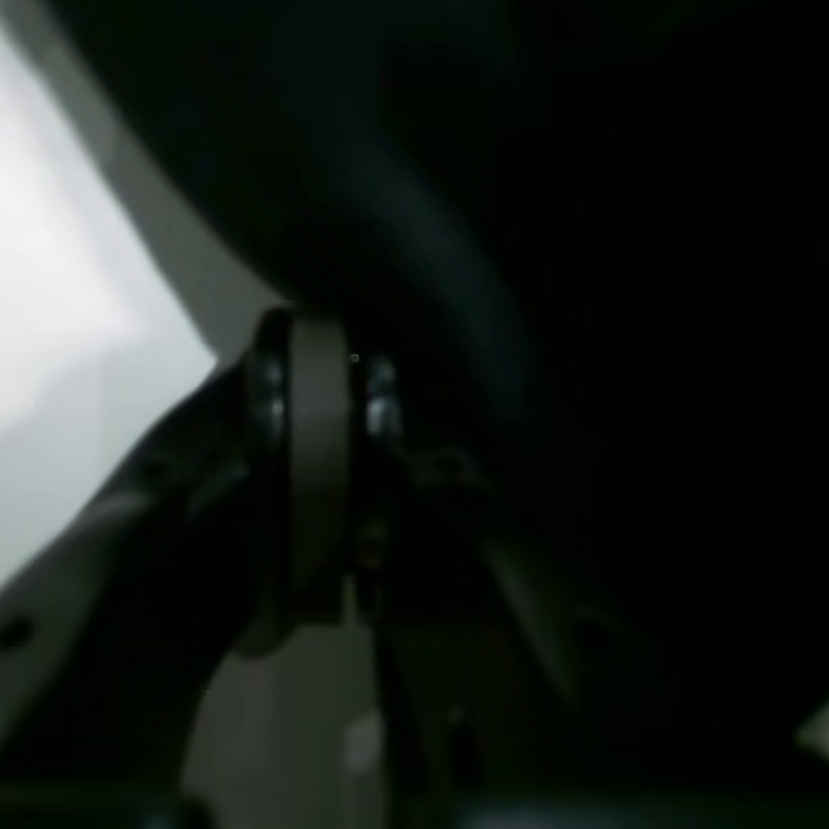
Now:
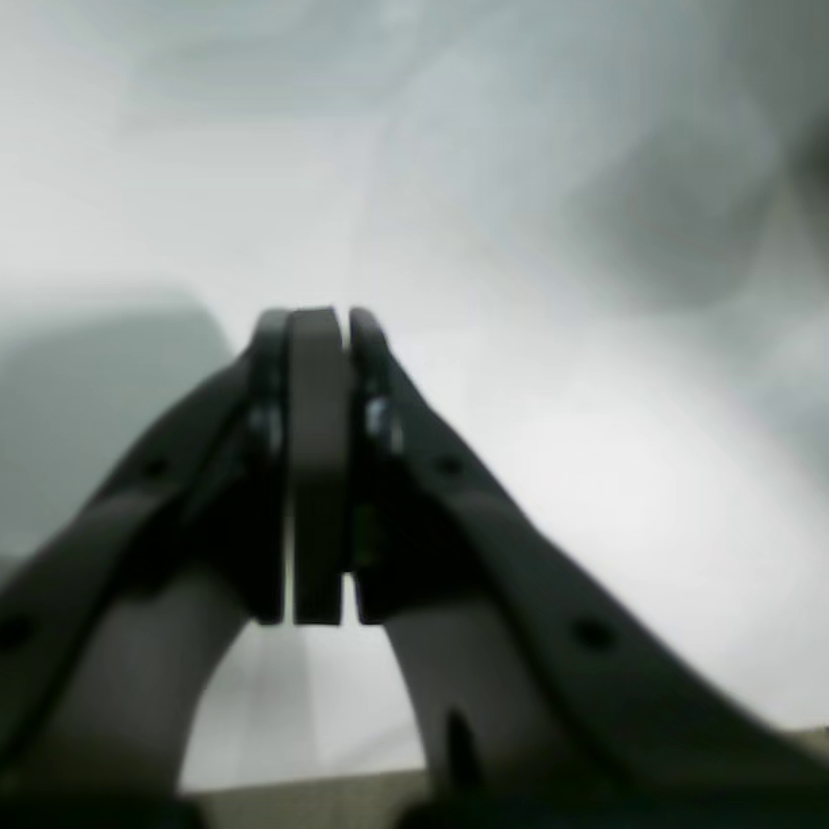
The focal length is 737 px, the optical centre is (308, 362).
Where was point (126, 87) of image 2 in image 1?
out of view
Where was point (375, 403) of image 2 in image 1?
on the gripper
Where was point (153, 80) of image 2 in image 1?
out of view
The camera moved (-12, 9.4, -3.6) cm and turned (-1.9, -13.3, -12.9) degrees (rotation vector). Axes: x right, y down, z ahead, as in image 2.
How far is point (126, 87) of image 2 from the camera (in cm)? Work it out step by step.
Same point in image 1: out of view, so can't triangulate
Depth by eye ≈ 13.9 cm
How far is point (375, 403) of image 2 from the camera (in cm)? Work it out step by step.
Same point in image 1: it moves with the camera, so can't triangulate
Depth by eye ≈ 9.4 cm
